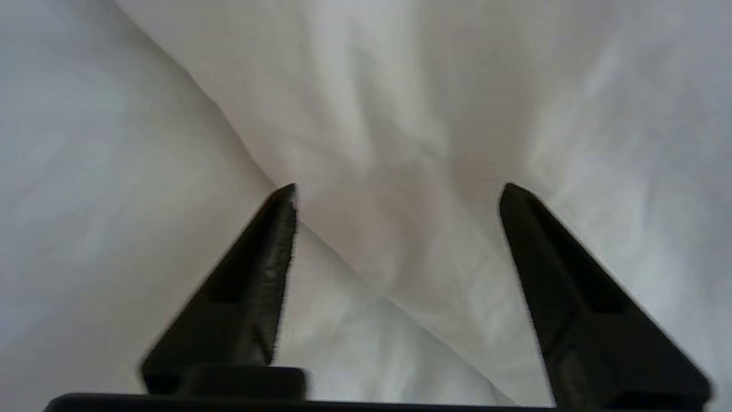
**Question:** What distance is the point at x=563, y=94 from the camera at, in millimeters?
**Answer:** 120

**Question:** Is the point at x=569, y=339 located more distant from the camera compared to the point at x=442, y=194? Answer yes or no.
**Answer:** no

**Question:** Is it the point at x=412, y=332 or the point at x=460, y=98 that's closer to the camera?
**Answer:** point at x=460, y=98

**Question:** What's the depth of the point at x=461, y=306 in this frame, in millimeters?
**Answer:** 146

